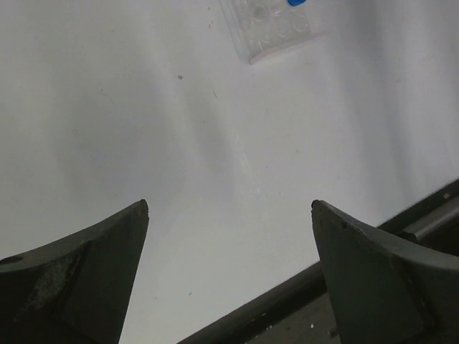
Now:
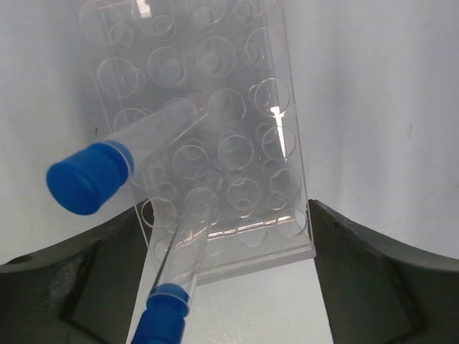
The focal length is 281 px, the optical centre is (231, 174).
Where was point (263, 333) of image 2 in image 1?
[314, 112]
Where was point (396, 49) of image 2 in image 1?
out of view
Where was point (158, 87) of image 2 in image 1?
out of view
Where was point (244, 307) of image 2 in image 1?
[300, 93]
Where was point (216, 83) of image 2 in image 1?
out of view
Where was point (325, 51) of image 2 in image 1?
out of view
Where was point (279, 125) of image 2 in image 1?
out of view
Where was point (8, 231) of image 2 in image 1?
[169, 54]
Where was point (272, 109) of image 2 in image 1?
out of view
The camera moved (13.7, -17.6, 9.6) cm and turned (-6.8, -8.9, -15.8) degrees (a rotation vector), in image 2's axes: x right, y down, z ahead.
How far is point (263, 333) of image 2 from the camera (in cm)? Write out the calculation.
Same point in image 1: (314, 112)
Lens distortion: small
With the camera's turn undone = (314, 112) rotated by (6.8, 8.9, 15.8) degrees = (387, 105)
Disparity in y = 105 − 333 = -228 px
Pixels from centre = 105 − 174 = -69 px
Depth = (focal length × move down − pixels from centre × move ahead) ÷ disparity = (281 × (-17.6) − (-69) × 9.6) ÷ (-228) = (-4945.6 − (-662.4)) ÷ (-228) = -4283.2 ÷ (-228) = 18.8 cm
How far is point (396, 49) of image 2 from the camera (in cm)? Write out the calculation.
Same point in image 1: out of view, so can't triangulate
Depth by eye ≈ 14.2 cm
